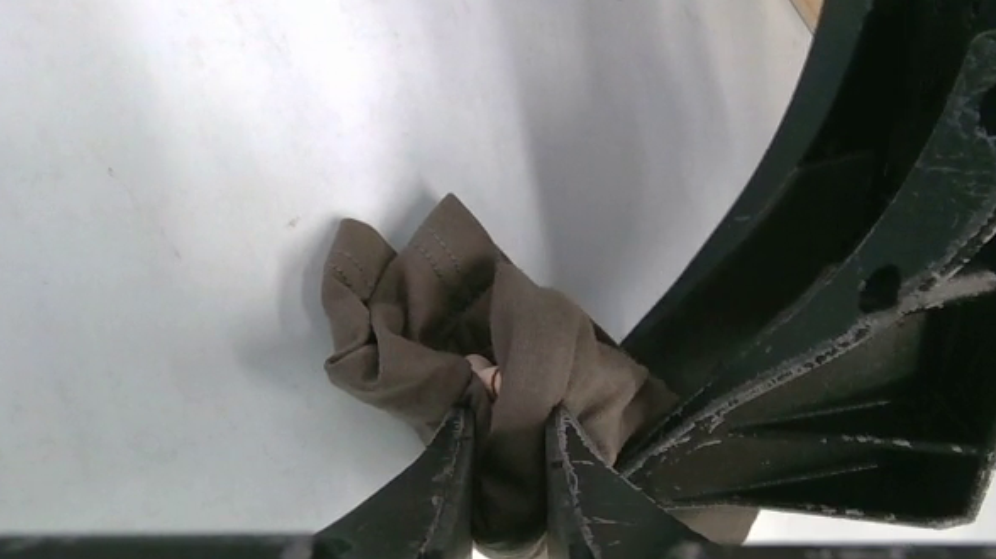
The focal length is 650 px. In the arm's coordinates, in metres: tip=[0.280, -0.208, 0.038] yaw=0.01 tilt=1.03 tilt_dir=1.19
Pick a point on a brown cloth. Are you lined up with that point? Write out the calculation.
Brown cloth: at (480, 348)
Where the gripper would land, going straight down: (442, 417)
Gap right in the picture ≈ -0.001 m
Gap up in the picture ≈ 0.018 m
Picture right, in the arm's axes = (cos(yaw), sin(yaw)) = (cos(0.01), sin(0.01)) = (1.000, 0.010)
Picture up, in the arm's axes = (-sin(yaw), cos(yaw)) = (-0.010, 1.000)
Move = gap right × picture right + gap up × picture up = -0.001 × (1.000, 0.010) + 0.018 × (-0.010, 1.000) = (-0.001, 0.018) m
Goal = tip + move = (0.280, -0.208) + (-0.001, 0.018) = (0.279, -0.190) m
Length of the move = √((-0.001)² + 0.018²) = 0.018 m
Lined up (within 0.02 m)? 0.018 < 0.02, so yes
